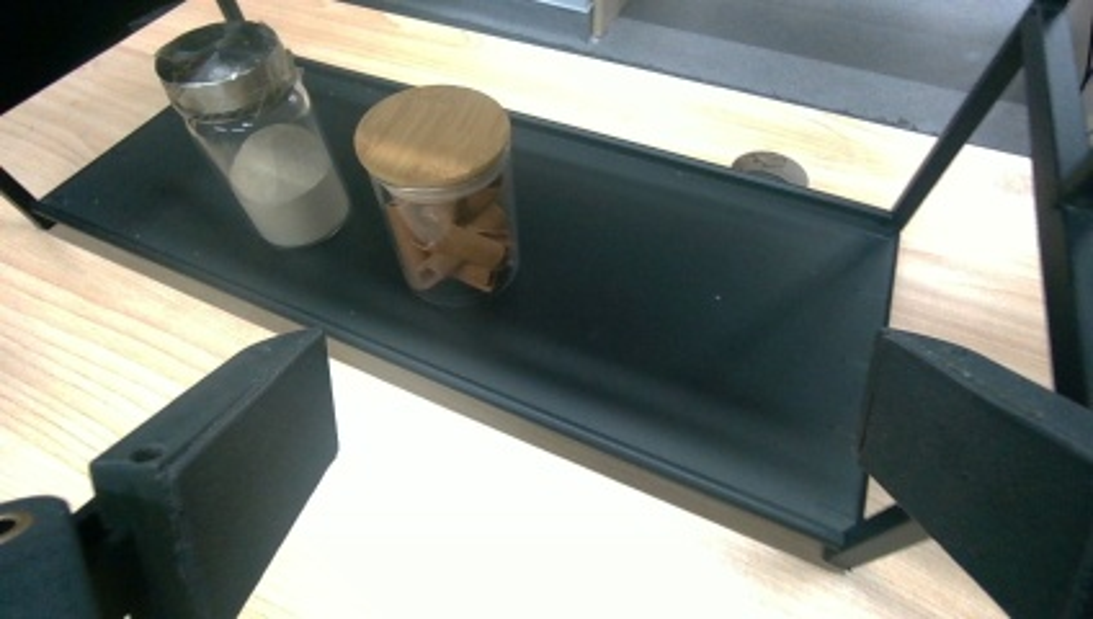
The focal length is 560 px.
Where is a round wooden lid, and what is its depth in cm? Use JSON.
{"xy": [431, 140], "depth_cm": 23.9}
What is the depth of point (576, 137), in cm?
36.8
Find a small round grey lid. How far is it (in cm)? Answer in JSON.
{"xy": [225, 70], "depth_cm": 24.4}
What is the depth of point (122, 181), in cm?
36.0
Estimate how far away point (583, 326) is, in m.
0.287
